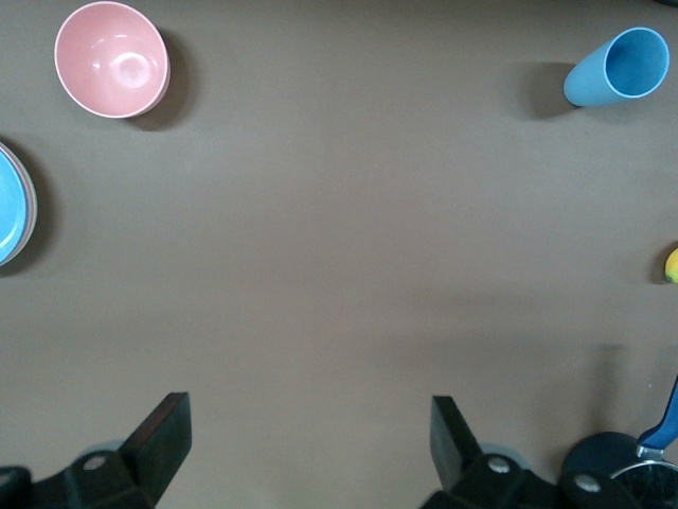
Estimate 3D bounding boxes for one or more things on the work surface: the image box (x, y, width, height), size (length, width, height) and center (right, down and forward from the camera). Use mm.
blue cup: [564, 27, 106, 79]; [82, 79, 96]; [349, -235, 526] mm

